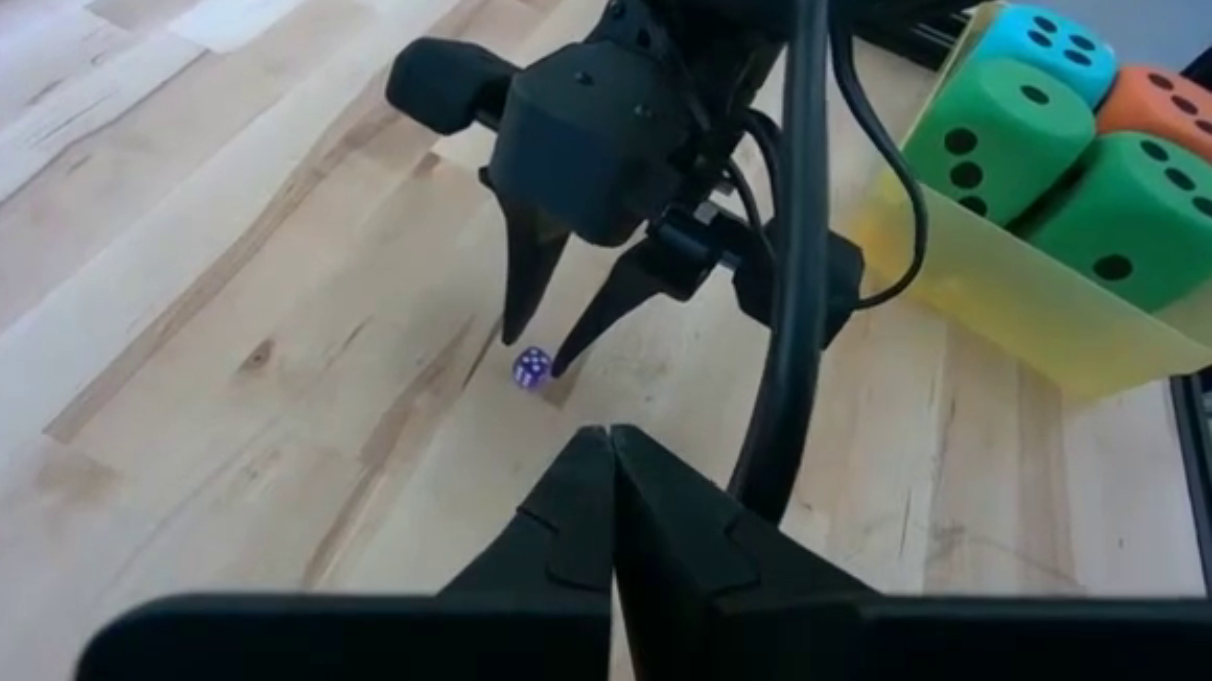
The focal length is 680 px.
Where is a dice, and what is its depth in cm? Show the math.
Pixel: (1006, 130)
Opposite edges: (939, 94), (1056, 179)
Apparent span = √((1056 − 939)² + (179 − 94)²) = 145 px
Real span ≈ 8.1 cm
Depth = focal length × real span ÷ apparent span = 680 × 8.1 ÷ 145 = 38.0 cm
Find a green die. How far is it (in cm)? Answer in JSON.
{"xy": [1121, 228], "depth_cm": 36.9}
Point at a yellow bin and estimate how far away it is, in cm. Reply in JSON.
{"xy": [1079, 335], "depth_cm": 35.5}
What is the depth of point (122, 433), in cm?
26.3
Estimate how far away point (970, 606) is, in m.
0.035
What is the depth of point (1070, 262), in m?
0.391
